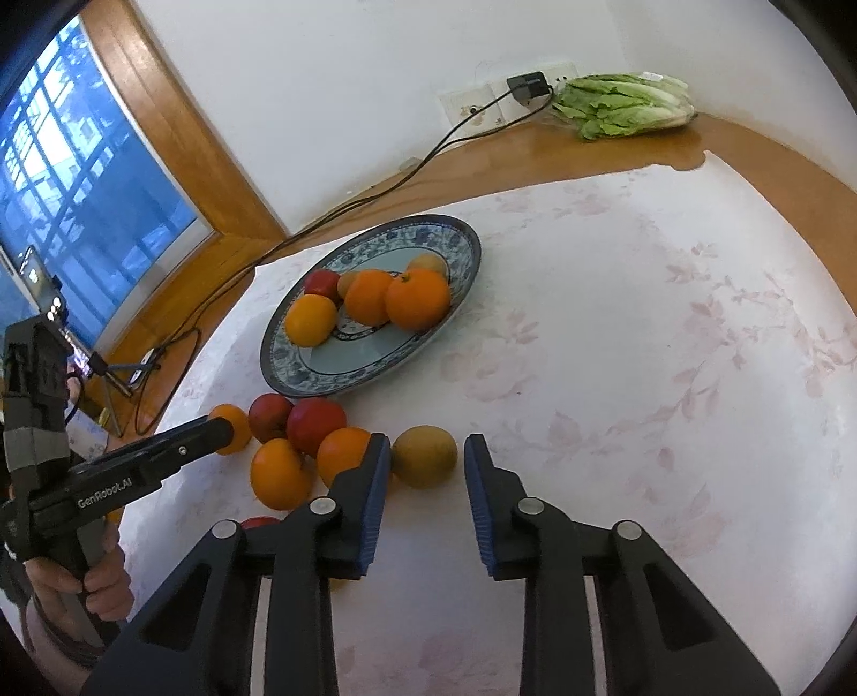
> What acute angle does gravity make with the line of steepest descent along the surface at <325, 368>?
85°
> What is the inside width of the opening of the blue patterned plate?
16.5 centimetres
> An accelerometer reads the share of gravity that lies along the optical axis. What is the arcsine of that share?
42°
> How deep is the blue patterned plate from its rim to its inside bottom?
1.5 centimetres
